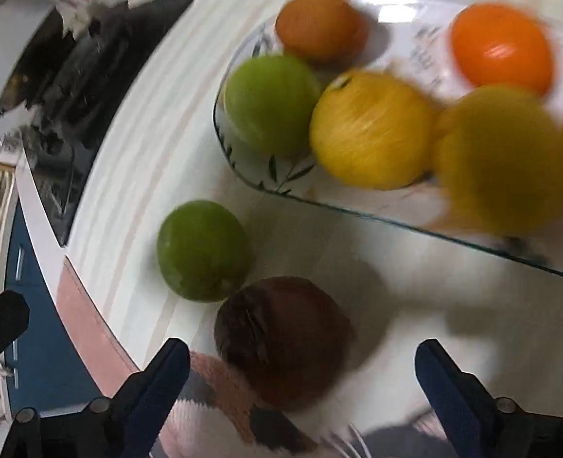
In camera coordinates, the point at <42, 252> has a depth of 373 millimetres.
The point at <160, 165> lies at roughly 240 millimetres from the camera.
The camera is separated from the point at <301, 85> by 130 millimetres.
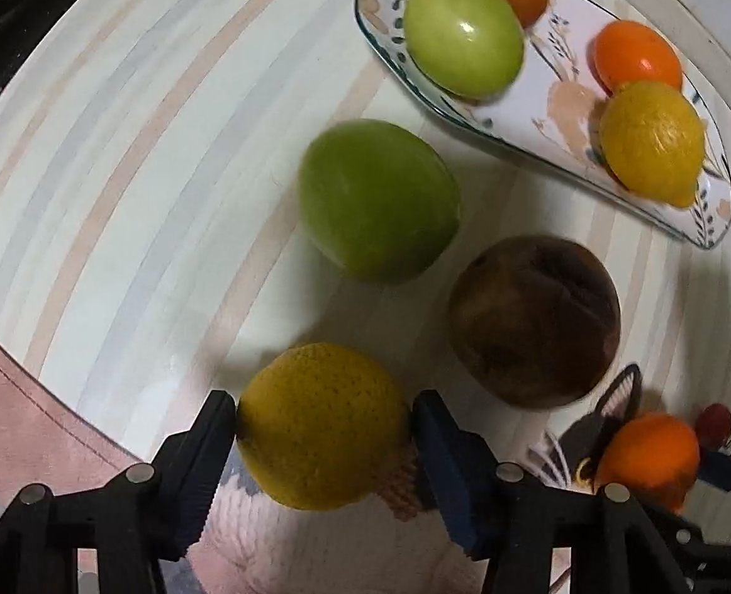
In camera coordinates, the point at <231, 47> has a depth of 155 millimetres.
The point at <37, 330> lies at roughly 131 millimetres from the camera.
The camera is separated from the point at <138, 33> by 150 millimetres.
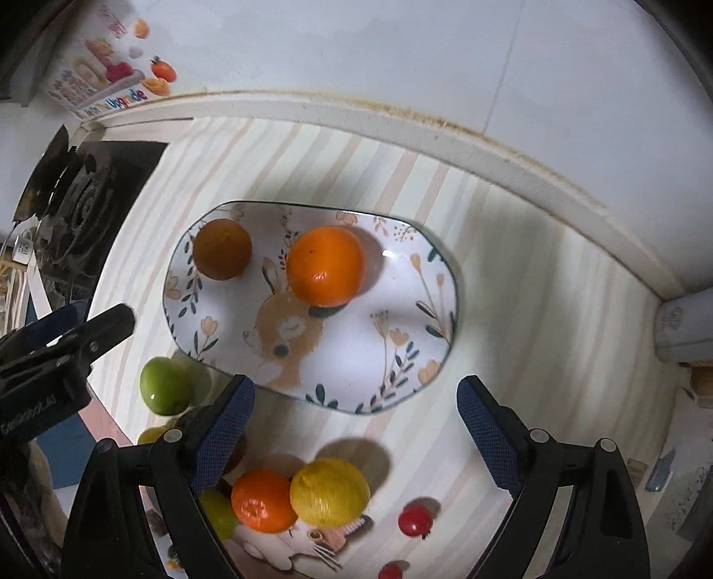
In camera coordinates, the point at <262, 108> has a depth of 259 millimetres.
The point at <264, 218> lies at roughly 233 millimetres from the camera.
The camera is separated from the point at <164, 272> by 262 millimetres.
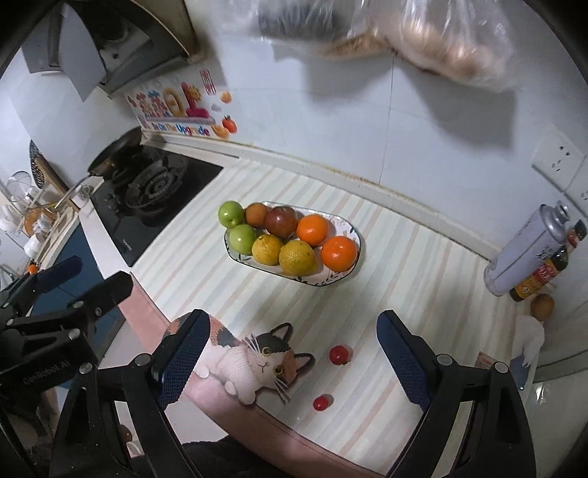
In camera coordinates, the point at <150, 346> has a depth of 367 millimetres.
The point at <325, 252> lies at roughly 375 millimetres from the camera.
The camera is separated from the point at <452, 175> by 309 millimetres.
